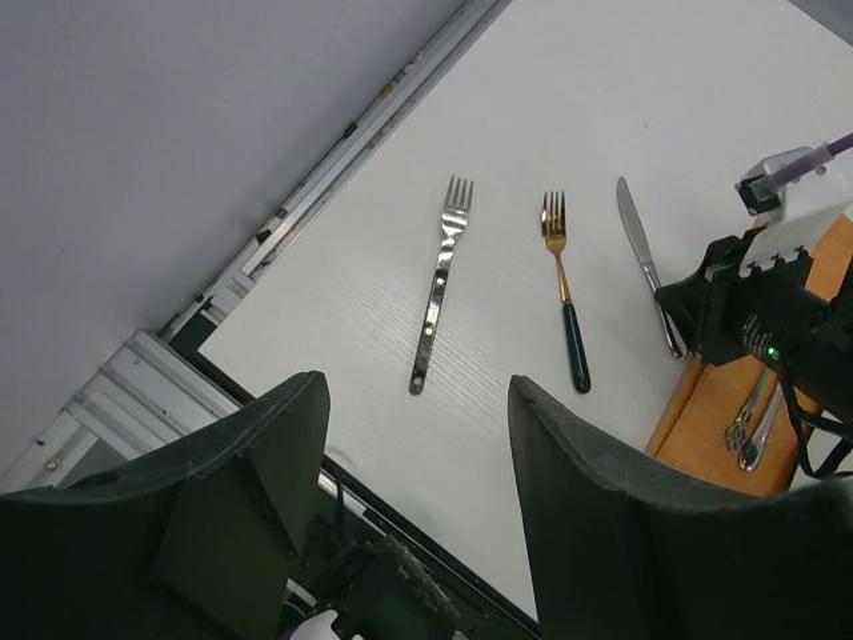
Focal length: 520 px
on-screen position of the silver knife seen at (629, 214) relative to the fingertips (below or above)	above
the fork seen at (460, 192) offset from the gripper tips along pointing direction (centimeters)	33.4
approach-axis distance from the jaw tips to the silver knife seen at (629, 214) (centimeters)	33.2
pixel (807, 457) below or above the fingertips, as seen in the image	below
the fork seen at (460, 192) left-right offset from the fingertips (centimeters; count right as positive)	+2.7
